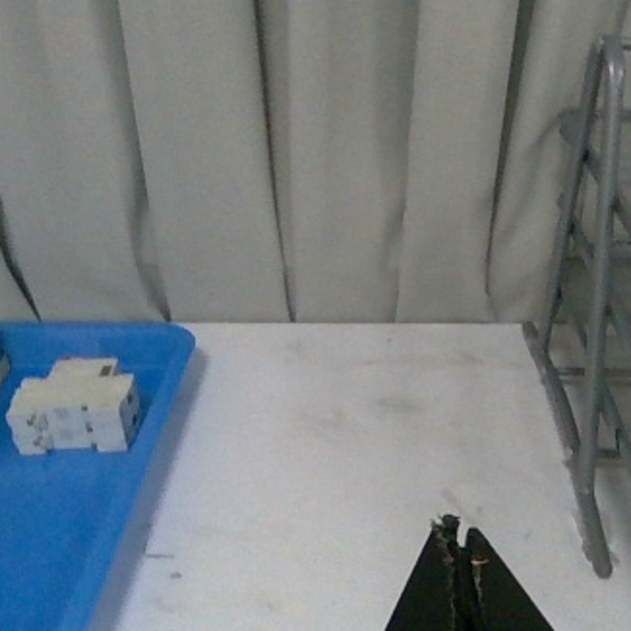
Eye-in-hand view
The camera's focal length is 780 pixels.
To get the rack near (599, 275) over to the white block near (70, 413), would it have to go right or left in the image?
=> Left
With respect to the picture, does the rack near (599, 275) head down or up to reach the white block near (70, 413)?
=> Down
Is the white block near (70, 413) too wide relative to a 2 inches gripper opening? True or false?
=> True
